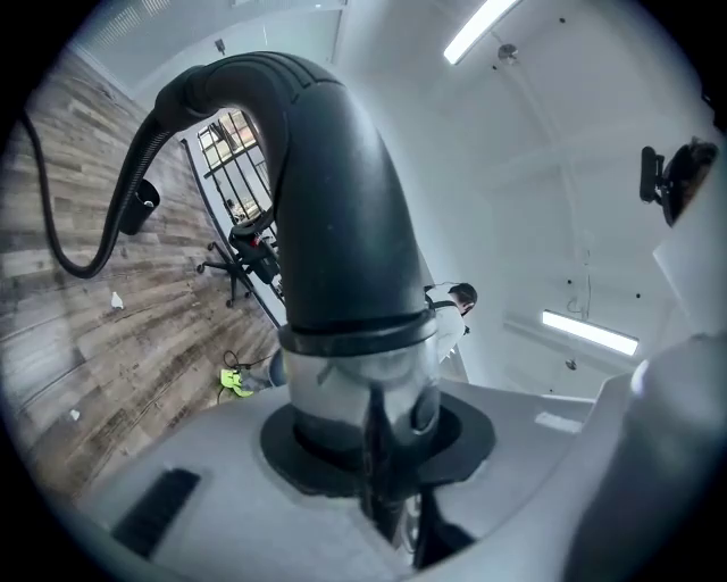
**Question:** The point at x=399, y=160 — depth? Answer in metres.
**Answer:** 2.051 m.

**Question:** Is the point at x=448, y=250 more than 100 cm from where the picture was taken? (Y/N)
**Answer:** Y.

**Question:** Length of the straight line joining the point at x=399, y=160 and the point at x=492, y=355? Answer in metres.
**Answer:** 4.291 m.

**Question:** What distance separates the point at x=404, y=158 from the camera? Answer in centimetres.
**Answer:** 206.0 cm.

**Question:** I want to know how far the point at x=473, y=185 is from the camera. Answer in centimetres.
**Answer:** 231.8 cm.

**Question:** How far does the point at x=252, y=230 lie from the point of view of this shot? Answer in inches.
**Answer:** 47.1 in.

